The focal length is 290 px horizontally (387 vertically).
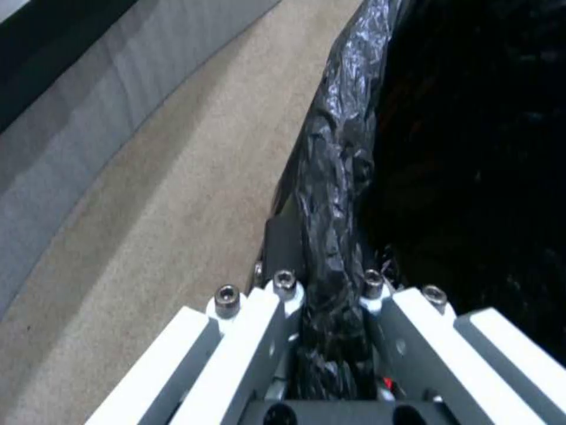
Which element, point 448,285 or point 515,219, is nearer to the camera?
point 515,219

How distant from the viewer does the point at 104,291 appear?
0.435 metres

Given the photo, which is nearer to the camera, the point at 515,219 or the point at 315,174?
the point at 315,174

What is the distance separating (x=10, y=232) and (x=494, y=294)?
1.862 feet

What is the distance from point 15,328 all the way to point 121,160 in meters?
0.248

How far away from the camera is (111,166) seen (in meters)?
0.526

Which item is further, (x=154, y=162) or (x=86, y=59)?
(x=154, y=162)

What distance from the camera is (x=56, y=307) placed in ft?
1.377

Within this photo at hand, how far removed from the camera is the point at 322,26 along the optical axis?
756 mm

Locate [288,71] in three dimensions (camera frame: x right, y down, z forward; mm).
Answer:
(11, -247, 675)

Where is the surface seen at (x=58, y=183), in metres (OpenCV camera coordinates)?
(-0.352, -0.033, 0.443)

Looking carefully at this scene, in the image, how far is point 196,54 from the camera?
0.623 metres

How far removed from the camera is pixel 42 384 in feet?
1.242

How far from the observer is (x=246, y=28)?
2.372 ft

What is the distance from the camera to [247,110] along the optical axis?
2.005 ft

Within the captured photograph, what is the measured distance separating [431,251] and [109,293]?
1.444ft

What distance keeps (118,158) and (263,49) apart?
38.0 centimetres

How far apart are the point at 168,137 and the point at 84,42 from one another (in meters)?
0.215

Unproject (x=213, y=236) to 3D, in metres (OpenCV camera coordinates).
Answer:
(-0.119, 0.032, 0.487)

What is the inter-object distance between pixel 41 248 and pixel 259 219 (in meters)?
0.345

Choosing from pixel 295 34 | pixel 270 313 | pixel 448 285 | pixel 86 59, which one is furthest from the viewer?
pixel 295 34

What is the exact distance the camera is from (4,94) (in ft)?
0.941

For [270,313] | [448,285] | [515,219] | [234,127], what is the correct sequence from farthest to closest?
[234,127] → [448,285] → [515,219] → [270,313]
